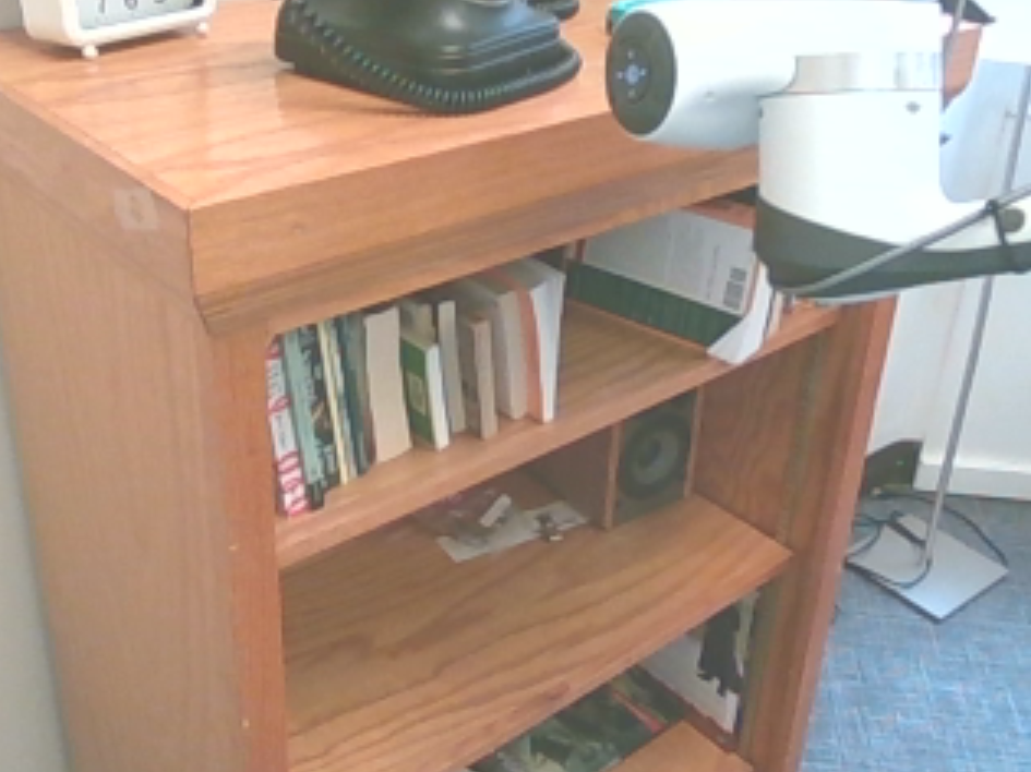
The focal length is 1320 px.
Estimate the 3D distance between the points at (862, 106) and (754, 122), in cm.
9.1
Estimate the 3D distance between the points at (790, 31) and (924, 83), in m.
0.07
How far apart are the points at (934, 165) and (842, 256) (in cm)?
7.2
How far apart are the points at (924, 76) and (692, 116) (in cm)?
12.2
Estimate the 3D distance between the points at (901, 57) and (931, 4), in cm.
3.3
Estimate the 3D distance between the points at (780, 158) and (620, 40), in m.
0.11
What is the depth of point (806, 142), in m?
0.69
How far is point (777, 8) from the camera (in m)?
0.69
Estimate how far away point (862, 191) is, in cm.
68.4
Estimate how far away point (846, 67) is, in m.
0.67
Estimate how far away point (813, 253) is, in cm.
69.7
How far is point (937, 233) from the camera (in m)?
0.68
